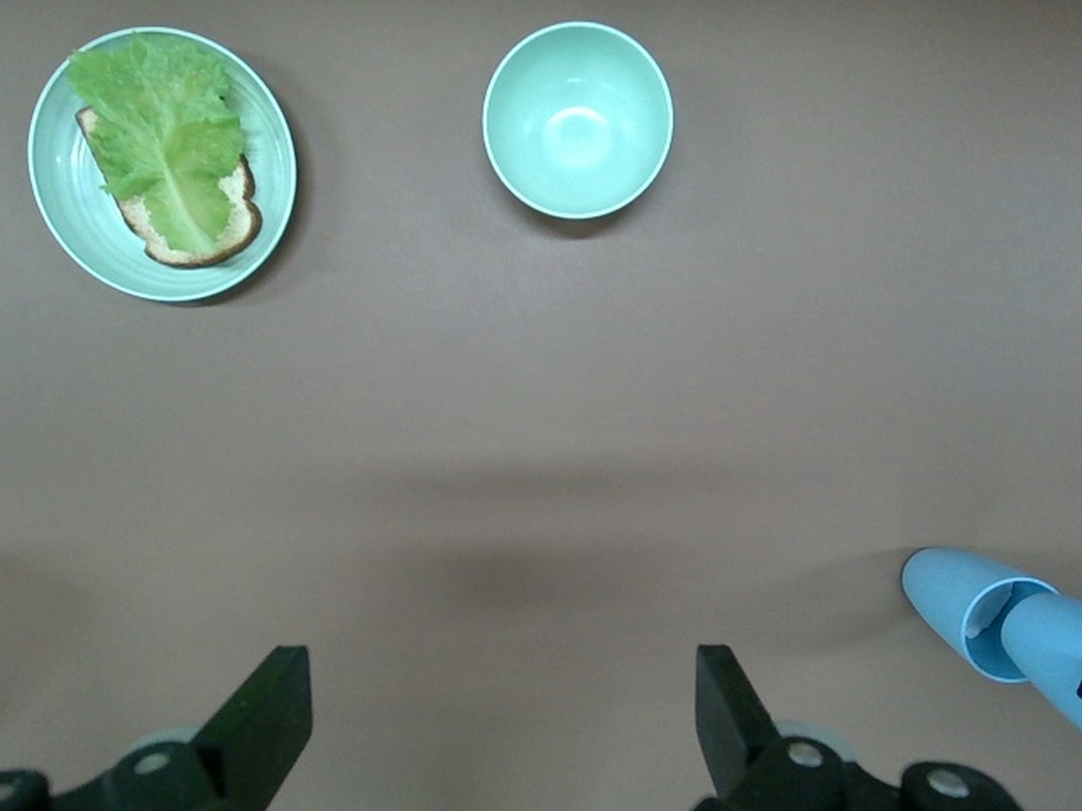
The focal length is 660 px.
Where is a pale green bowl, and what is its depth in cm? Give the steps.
Position in the image: (577, 119)
Edge pixels: (482, 120), (672, 120)
Size in pixels = 672 - 482 = 190 px
Physical size ≈ 13.8 cm
Depth = focal length · physical size / size in pixels = 660 · 13.8 / 190 = 47.9 cm
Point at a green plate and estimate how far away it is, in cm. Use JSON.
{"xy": [80, 215], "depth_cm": 50.9}
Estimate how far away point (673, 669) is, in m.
0.574
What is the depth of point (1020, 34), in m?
0.512
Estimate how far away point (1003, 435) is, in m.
0.551
